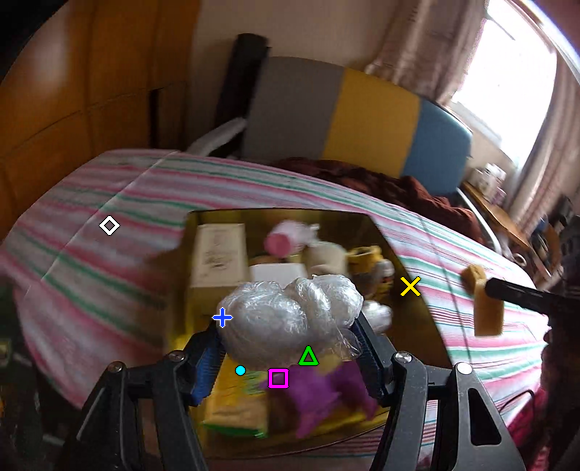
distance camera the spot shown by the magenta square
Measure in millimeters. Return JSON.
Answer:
{"answer_mm": 168}
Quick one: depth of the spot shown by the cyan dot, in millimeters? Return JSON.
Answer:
{"answer_mm": 173}
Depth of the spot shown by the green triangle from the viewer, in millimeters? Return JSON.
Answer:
{"answer_mm": 90}
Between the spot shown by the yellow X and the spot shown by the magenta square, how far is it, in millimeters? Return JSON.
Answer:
{"answer_mm": 197}
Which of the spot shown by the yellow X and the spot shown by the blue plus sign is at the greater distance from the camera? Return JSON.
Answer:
{"answer": "spot shown by the yellow X"}
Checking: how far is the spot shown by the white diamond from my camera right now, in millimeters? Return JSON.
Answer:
{"answer_mm": 287}
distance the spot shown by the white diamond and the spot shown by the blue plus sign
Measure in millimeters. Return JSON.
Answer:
{"answer_mm": 349}
